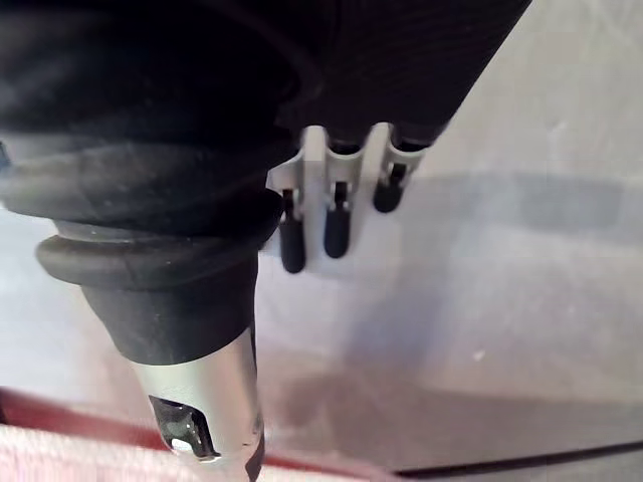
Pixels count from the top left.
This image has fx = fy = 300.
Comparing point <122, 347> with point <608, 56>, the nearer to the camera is point <122, 347>.
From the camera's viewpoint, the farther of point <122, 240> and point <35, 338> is point <35, 338>.
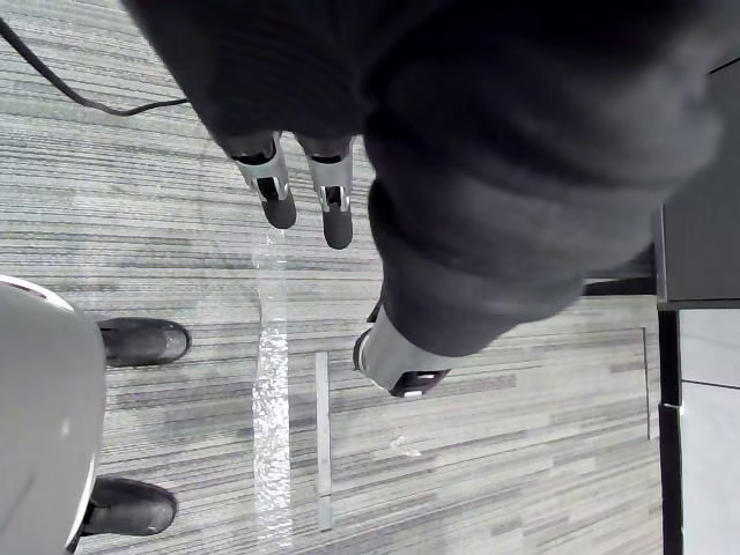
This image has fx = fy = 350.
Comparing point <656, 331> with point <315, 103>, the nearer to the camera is point <315, 103>.
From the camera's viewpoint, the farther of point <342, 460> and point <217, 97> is point <342, 460>.
